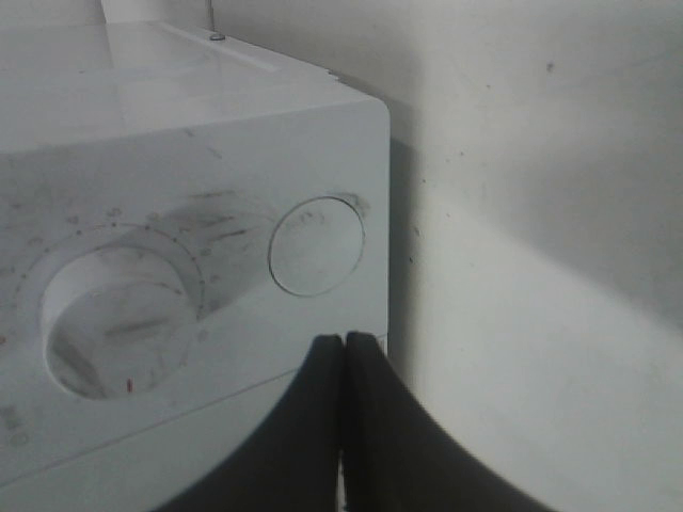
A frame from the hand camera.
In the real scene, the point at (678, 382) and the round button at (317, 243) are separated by 4.1 inches, point to point.
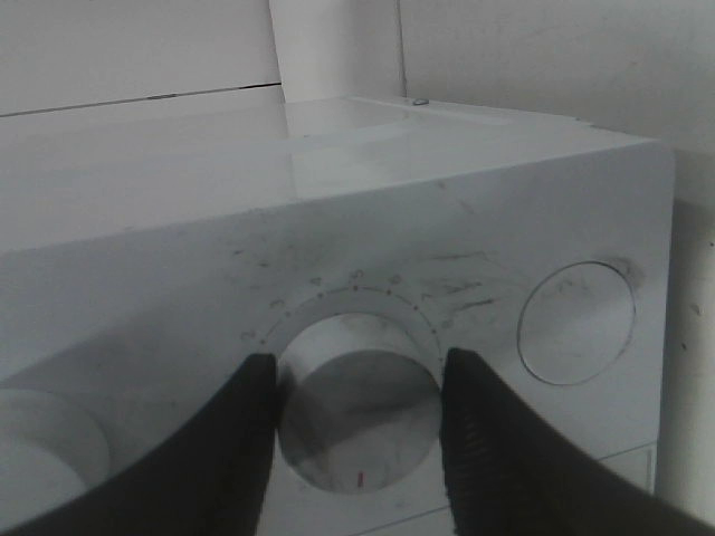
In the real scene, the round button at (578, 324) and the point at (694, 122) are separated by 2.6 inches, point to point.
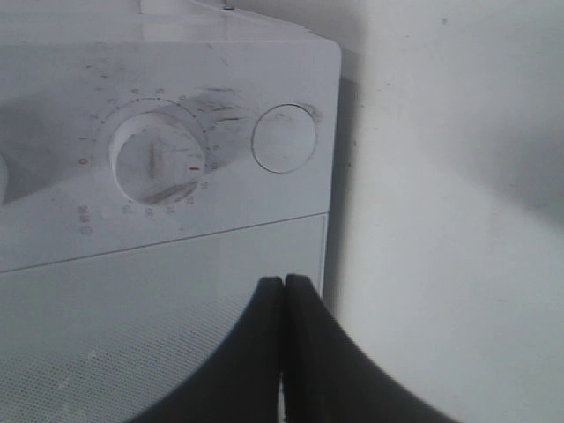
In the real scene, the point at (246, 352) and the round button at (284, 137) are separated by 5.8 inches, point to point.
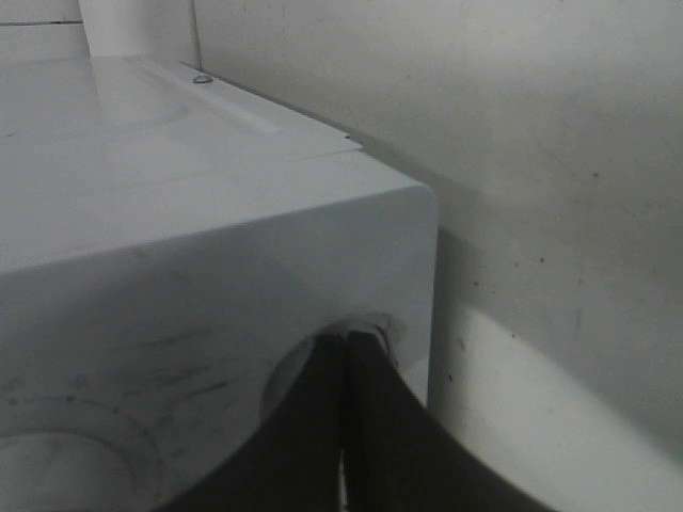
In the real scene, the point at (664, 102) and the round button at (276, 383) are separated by 3.5 inches, point to point.
